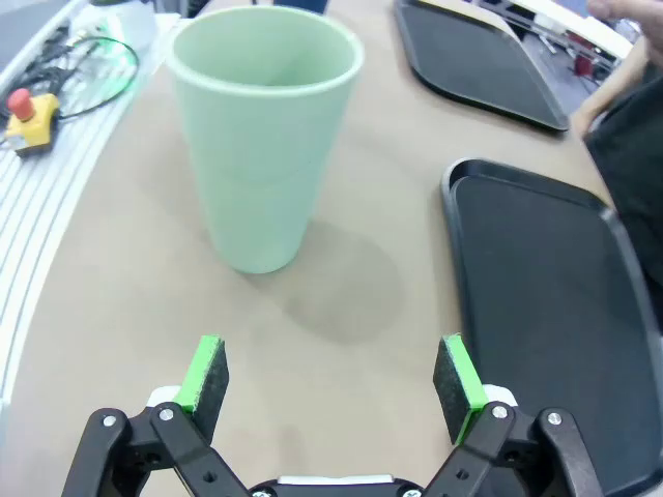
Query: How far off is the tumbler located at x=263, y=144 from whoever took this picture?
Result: Looks like 0.149 meters.
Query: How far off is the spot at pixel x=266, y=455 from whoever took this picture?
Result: Looks like 0.209 meters.
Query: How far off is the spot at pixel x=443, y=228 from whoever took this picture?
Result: Looks like 0.322 meters.
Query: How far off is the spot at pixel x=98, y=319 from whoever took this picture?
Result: Looks like 0.232 meters.
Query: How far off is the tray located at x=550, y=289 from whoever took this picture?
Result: Looks like 0.306 meters.
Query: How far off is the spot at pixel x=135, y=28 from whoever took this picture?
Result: Looks like 0.547 meters.
